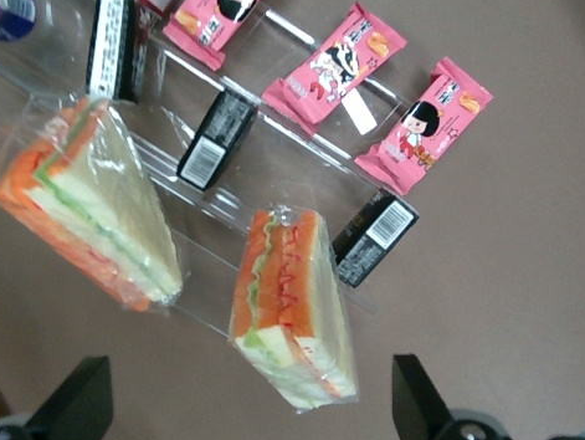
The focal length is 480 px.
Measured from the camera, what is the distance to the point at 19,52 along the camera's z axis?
0.425 meters

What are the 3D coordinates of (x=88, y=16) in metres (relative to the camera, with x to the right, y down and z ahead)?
(-0.188, -0.188, 0.428)

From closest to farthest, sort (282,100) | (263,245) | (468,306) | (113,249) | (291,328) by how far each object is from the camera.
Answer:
(291,328) → (113,249) → (263,245) → (282,100) → (468,306)

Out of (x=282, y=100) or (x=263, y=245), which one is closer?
(x=263, y=245)

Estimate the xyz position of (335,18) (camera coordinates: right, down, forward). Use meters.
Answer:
(0.043, -0.198, 0.459)

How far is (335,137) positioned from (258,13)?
143 mm

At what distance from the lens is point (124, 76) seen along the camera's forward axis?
0.332 metres

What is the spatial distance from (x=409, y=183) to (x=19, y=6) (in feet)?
1.126

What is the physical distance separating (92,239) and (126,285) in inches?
2.10

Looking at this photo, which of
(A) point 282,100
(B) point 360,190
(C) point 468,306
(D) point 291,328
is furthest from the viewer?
(C) point 468,306

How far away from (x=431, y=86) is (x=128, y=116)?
0.926 feet

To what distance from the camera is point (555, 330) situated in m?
0.525

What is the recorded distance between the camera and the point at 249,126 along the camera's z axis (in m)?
0.353

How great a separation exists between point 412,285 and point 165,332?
26.6 centimetres

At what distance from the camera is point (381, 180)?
0.447 meters

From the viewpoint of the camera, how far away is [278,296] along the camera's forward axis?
26.3 centimetres

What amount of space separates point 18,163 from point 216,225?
0.824 ft

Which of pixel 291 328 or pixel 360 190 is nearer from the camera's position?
pixel 291 328

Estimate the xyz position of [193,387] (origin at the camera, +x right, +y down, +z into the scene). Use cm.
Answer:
(-10.7, 18.0, 52.3)

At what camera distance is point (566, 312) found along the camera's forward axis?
1.713 ft

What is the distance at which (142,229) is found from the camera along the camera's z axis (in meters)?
0.289

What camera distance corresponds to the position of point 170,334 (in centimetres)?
51.2

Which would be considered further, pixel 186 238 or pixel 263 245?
pixel 186 238
